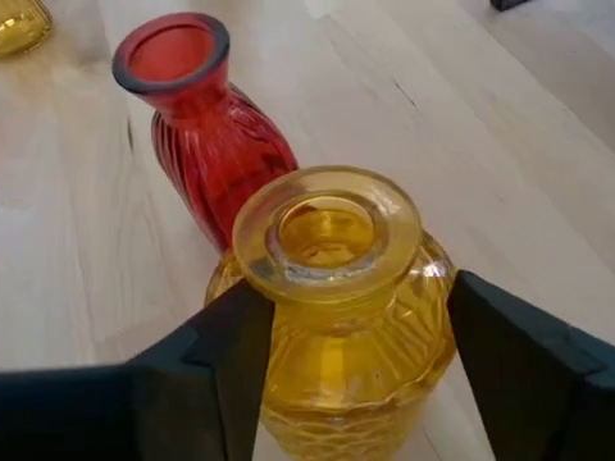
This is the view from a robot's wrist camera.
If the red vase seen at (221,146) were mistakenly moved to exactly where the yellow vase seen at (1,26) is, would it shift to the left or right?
left
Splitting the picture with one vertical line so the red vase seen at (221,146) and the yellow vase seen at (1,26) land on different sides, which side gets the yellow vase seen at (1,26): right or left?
left
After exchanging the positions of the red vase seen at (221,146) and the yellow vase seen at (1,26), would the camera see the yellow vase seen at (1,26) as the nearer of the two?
yes
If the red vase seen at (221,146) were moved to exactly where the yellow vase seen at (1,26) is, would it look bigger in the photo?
no
